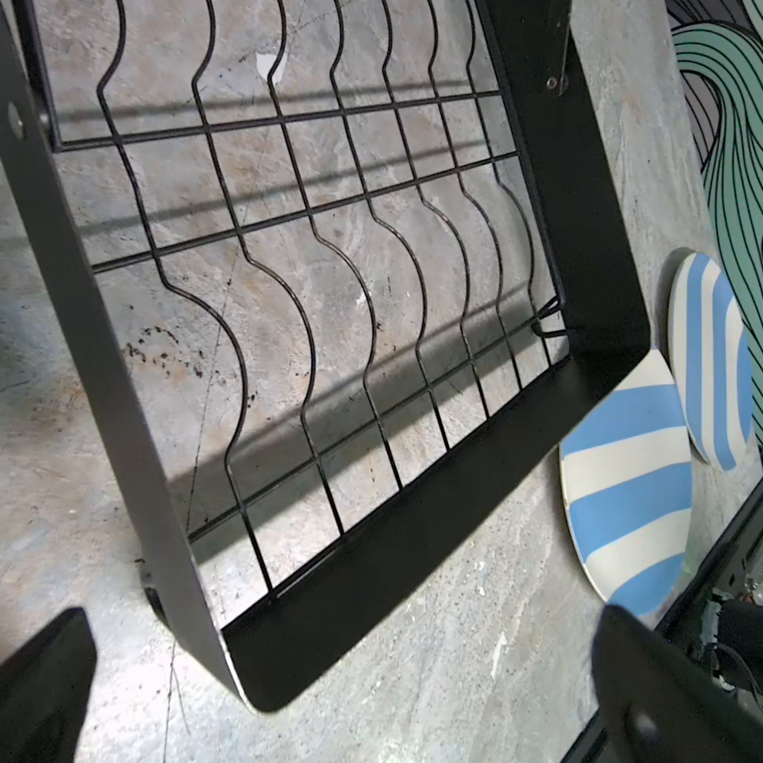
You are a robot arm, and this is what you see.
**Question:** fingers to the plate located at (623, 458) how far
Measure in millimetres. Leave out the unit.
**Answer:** 357

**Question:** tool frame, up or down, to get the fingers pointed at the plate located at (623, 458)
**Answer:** down

